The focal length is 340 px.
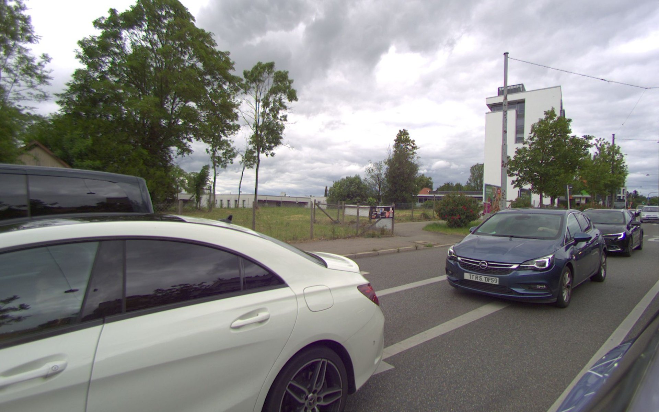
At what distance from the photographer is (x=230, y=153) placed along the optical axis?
128 ft

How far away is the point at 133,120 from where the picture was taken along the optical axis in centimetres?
2128

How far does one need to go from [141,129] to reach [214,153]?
48.7ft

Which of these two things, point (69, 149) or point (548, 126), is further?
point (548, 126)

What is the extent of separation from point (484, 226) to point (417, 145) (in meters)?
63.6

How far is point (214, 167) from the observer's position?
38.1m

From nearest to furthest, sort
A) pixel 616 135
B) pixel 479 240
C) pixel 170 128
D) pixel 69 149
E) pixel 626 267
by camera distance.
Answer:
pixel 479 240, pixel 626 267, pixel 69 149, pixel 170 128, pixel 616 135

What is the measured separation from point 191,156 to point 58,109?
8050 millimetres

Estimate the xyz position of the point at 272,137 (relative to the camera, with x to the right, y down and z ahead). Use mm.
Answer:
(-4909, -5759, 31568)

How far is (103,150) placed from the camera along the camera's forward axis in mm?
20541

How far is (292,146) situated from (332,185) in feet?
80.0

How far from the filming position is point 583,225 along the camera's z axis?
6.20m

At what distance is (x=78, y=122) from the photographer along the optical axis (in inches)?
803

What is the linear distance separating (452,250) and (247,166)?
37.1 metres

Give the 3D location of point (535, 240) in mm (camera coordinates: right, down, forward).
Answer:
(3259, 569, 5280)

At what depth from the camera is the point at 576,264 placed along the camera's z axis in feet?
17.4

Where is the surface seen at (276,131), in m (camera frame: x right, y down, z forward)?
(-4.53, -6.33, 31.65)

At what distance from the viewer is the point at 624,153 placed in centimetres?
4355

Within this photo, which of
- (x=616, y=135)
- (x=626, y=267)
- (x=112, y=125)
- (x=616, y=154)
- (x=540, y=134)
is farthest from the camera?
(x=616, y=135)

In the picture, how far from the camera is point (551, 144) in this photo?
1105 inches

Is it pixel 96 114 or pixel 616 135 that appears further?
pixel 616 135

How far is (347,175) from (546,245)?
170ft
